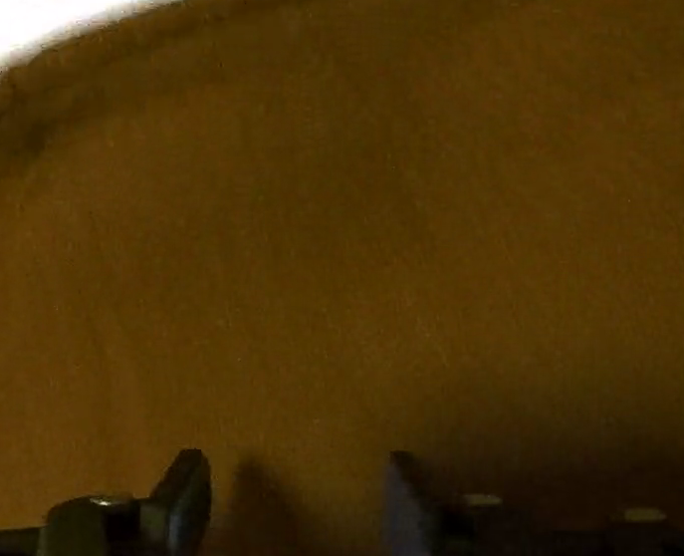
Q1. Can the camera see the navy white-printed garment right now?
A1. no

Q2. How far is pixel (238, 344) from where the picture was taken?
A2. approx. 0.185 m

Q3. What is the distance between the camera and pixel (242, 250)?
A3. approx. 0.192 m

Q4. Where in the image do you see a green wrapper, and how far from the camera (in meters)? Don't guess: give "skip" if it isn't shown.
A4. skip

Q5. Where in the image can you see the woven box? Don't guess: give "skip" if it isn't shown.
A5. skip

